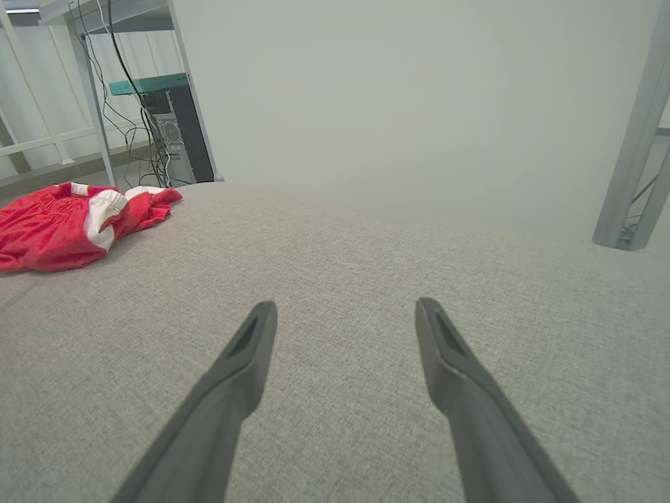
In this photo, does the grey post at (662,119) lie less than 300 mm from the point the shot was taken from? no
Give the depth of the garment at (55,228) relative to the camera. (Unit: millimetres) Reply in plain English. 294 mm.
Tell me the distance from the camera to the spot at (565,244). (Unit: millimetres) Reply in plain English. Depth: 262 mm.
How far off is the spot at (396,236) from whoever took this picture? (Unit: millimetres) Reply in plain English. Close to 297 mm.
If you measured straight from the garment at (55,228) to the grey post at (662,119) with a ruler, what would you get? (Unit: millimetres) Reply in plain English. The distance is about 671 mm.
